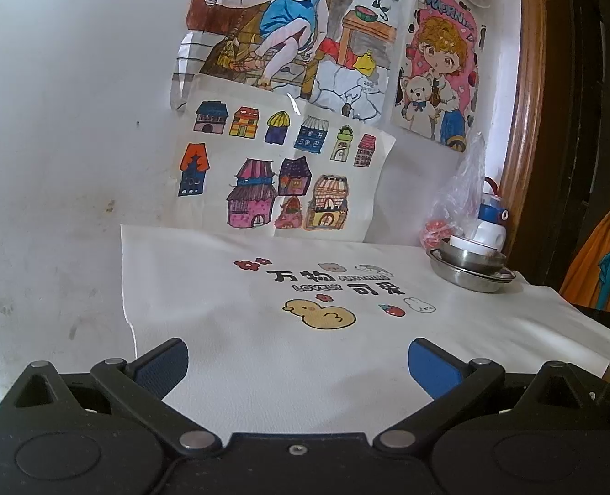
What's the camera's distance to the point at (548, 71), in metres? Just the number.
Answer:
0.612
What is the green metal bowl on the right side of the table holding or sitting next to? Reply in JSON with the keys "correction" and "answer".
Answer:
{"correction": "The metal bowl is silver, not green", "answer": "It sits next to a clear plastic bag and a white container with blue on it"}
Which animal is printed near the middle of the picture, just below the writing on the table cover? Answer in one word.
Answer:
Duck
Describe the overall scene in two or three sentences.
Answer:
A table with a white printed cover stands against a pale wall, with a few containers and a plastic bag gathered at its right side. Colourful drawings and posters hang on the wall above it. The dark jaws of a gripper reach in from the bottom of the view.
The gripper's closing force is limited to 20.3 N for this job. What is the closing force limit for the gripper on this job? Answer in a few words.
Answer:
20.3 N
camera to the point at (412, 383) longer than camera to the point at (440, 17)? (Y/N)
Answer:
N
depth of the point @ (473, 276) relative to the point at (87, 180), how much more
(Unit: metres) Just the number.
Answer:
0.090
